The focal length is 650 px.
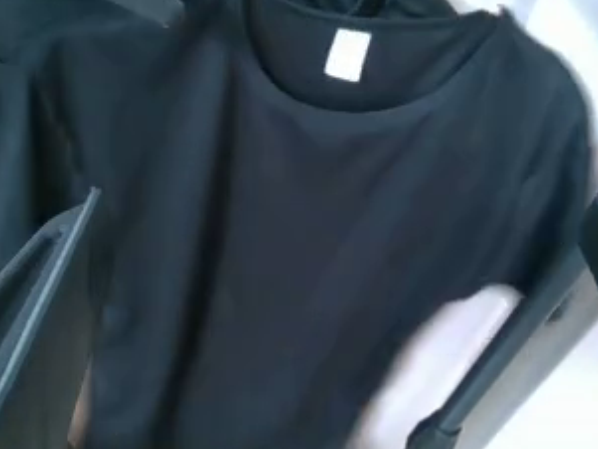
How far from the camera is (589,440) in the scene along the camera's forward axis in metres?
0.65

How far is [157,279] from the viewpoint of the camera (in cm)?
56.1

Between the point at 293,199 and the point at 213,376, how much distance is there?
25.0 cm

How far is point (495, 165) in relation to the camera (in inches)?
19.49

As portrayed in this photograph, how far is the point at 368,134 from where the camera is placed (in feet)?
1.58

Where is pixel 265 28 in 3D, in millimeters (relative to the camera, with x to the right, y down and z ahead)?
(-23, -135, 448)

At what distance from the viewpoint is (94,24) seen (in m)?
0.46

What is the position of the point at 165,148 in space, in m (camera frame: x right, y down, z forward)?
(-0.102, -0.058, 0.496)

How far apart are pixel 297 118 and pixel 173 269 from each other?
177 millimetres

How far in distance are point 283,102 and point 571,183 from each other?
24.2cm

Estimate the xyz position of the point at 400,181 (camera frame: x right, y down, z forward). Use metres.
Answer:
(0.080, -0.033, 0.508)

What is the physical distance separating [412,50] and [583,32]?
0.533 feet

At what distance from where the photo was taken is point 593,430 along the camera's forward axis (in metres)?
0.64

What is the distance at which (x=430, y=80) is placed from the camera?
0.47 meters

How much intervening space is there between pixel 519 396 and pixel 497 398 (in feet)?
0.10

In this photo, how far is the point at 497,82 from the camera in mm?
465

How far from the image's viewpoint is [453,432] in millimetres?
495

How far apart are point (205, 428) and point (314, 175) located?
1.196 feet
